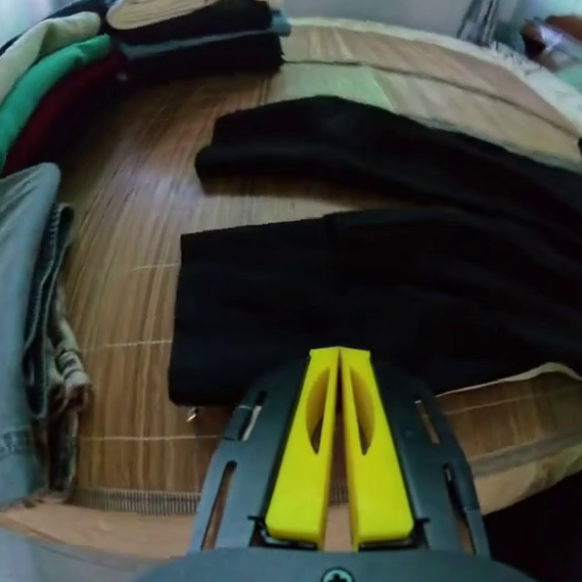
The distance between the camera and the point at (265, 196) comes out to 293 millimeters.
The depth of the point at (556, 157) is 417 millimeters.
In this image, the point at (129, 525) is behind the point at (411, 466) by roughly 76 millimeters.
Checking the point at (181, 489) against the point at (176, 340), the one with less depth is the point at (181, 489).
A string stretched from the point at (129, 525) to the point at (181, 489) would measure 53 millimeters.
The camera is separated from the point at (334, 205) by 286 millimeters.
